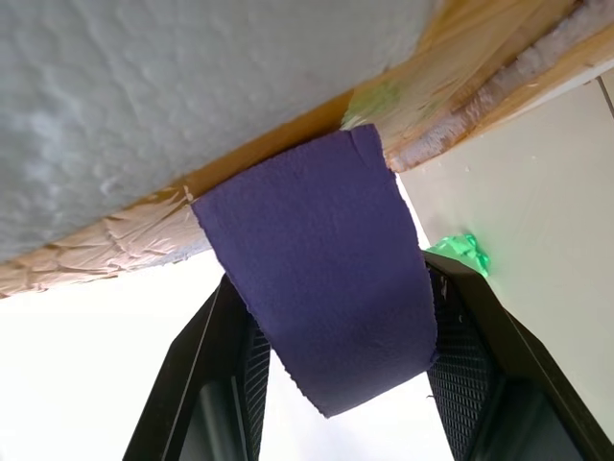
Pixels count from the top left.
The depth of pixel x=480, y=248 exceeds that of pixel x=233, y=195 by 14 in.
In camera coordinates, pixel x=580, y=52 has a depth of 3 in.
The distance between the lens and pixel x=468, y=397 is 3 in.
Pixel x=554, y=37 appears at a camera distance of 3 in.
